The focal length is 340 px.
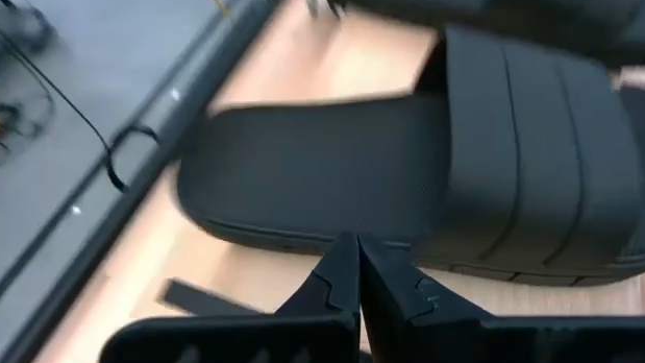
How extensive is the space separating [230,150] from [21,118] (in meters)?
2.364

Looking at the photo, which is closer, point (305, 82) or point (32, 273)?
point (305, 82)

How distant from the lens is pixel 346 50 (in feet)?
1.575

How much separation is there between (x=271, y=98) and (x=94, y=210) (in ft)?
4.631

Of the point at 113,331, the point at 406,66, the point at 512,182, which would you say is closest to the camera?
the point at 512,182

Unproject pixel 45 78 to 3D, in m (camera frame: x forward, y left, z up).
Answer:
(2.005, 1.649, 0.611)

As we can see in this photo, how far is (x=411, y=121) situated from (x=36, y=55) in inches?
111.39

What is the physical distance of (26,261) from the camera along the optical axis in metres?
1.414

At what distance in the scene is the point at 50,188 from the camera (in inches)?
62.58

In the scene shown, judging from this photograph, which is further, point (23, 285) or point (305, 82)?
point (23, 285)

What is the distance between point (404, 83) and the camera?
1.417ft

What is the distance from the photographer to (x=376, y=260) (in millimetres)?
83

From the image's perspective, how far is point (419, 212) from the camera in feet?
0.495

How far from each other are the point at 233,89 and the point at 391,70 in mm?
218

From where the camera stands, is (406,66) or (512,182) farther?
(406,66)

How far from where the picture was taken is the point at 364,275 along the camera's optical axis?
85mm

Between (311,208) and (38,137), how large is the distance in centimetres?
222.0

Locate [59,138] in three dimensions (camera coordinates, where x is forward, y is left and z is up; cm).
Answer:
(175.2, 136.7, 22.5)

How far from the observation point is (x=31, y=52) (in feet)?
7.148

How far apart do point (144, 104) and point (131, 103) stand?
8.3cm

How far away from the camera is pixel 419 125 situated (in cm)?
17.2

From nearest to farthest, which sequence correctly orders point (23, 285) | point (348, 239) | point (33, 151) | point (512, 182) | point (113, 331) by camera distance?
point (348, 239)
point (512, 182)
point (113, 331)
point (23, 285)
point (33, 151)

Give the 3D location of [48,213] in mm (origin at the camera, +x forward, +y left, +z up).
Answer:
(1517, 1237, -144)
